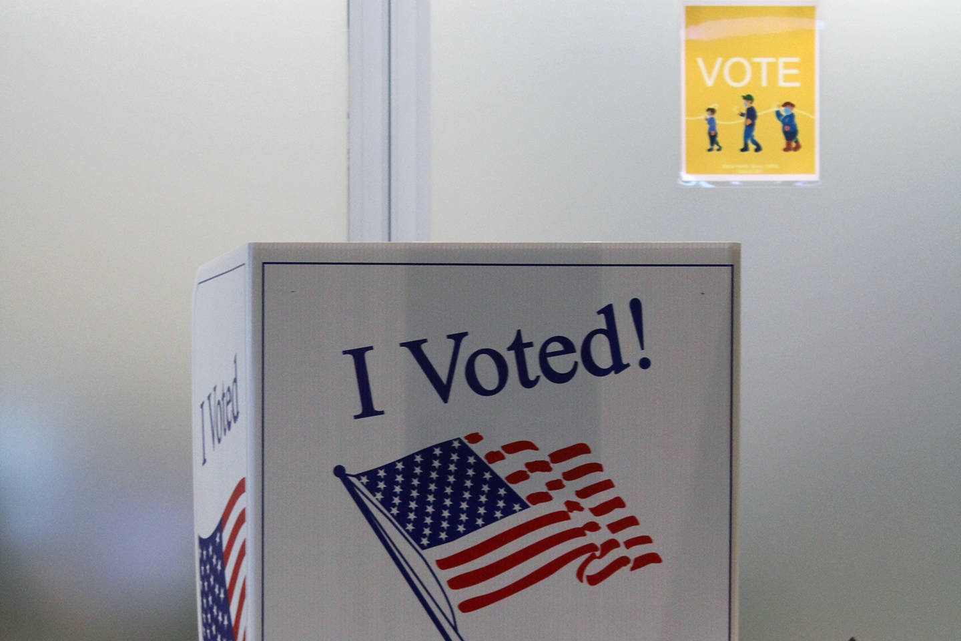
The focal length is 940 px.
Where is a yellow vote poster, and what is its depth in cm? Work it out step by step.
Position in the image: (749, 92)
Endpoints: (747, 181), (751, 6)
Size in pixels = √((751 - 747)² + (181 - 6)²) = 175 px
True size ≈ 27.9 cm
Depth = focal length · true size / size in pixels = 940 · 27.9 / 175 = 149.9 cm
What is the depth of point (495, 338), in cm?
83.6
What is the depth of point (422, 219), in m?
1.501
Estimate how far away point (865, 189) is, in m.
1.472
